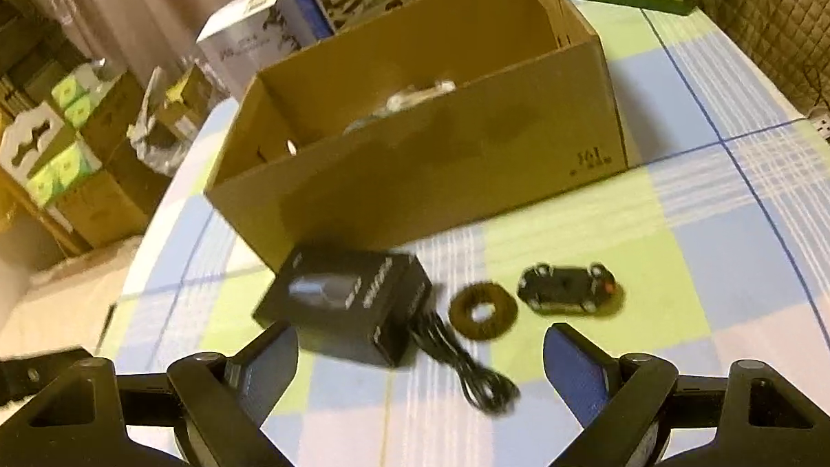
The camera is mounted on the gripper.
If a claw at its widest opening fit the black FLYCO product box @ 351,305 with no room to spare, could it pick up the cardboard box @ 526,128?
no
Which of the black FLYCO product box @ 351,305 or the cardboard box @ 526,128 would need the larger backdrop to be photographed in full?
the cardboard box
